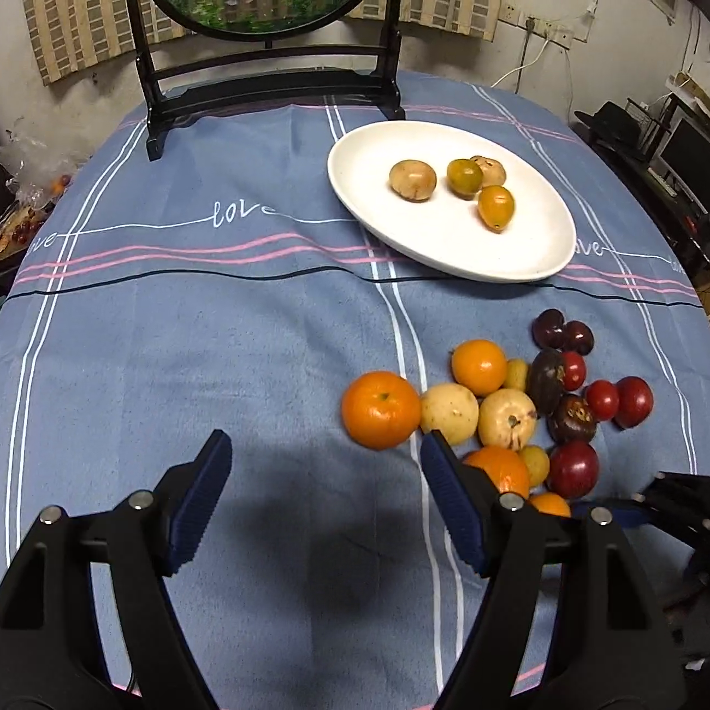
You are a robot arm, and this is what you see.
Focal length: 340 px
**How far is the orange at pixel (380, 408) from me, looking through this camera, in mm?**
approx. 171 mm

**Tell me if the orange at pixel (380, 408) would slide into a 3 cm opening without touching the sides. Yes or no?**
no

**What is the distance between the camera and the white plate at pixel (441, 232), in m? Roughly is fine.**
approx. 0.27 m

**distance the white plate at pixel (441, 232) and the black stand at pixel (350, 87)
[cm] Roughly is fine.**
approx. 31 cm

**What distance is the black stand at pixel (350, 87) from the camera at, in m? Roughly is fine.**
approx. 0.38 m

